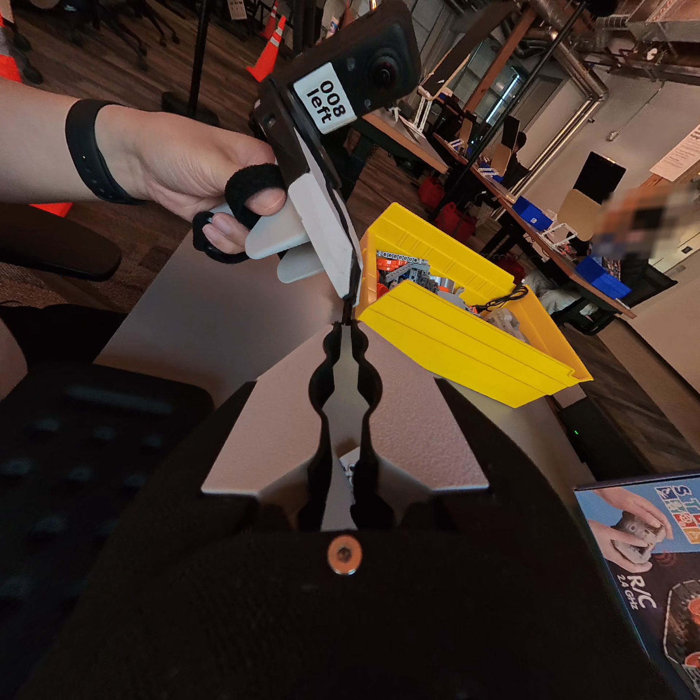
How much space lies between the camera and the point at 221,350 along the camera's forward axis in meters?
0.251

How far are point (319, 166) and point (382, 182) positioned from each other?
165.64 inches

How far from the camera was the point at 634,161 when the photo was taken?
4.729 m

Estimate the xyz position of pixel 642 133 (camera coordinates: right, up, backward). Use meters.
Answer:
(4.700, 3.474, -4.724)

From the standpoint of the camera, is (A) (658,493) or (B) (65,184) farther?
(A) (658,493)

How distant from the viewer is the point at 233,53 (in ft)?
13.545

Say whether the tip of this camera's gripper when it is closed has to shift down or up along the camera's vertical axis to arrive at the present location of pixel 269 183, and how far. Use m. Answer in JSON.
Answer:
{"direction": "up", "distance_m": 0.079}

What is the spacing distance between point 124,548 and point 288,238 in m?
0.147

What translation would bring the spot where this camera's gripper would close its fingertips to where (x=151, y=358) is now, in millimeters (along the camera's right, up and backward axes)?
(-146, -20, -64)

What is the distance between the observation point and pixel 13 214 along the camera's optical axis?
332 millimetres

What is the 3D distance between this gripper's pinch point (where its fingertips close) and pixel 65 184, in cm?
24.4

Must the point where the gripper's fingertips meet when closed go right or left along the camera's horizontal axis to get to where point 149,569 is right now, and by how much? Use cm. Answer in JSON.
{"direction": "left", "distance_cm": 3.4}

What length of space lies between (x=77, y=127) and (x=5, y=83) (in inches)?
2.71

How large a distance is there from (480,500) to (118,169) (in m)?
0.280

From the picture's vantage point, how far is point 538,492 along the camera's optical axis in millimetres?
64

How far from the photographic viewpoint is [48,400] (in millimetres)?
157

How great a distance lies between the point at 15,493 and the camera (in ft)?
0.426

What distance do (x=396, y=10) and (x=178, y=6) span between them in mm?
6204

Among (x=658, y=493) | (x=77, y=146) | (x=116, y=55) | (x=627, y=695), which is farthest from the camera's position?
(x=116, y=55)

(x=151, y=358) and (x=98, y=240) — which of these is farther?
(x=98, y=240)

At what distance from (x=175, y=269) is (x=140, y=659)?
0.305 m

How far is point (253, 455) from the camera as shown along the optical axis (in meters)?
0.072

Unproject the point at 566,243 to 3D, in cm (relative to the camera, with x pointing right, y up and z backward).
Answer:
(157.5, 77.4, -213.8)

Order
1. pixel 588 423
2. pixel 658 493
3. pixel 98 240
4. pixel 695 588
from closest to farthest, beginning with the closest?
pixel 695 588, pixel 658 493, pixel 98 240, pixel 588 423

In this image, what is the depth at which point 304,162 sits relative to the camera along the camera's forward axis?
0.150 m

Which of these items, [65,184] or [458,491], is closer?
[458,491]

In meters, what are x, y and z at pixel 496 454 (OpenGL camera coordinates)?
(0.036, -0.026, -0.072)
